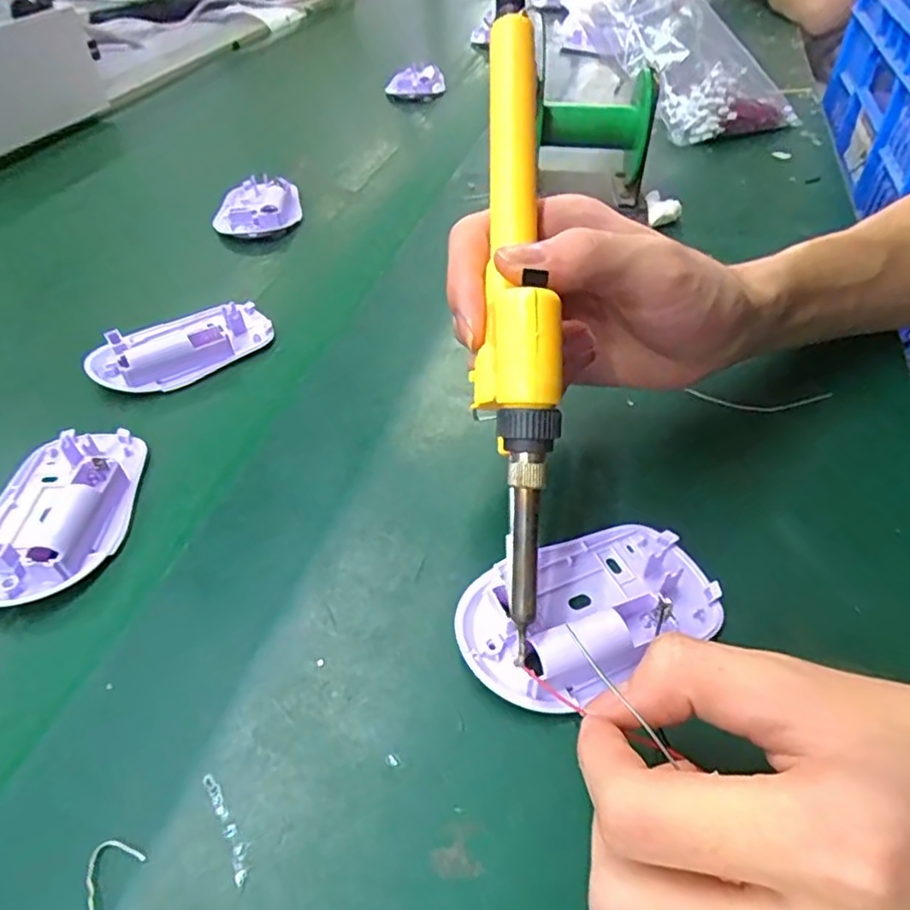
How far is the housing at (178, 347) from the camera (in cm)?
34.9
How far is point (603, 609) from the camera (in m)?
0.221
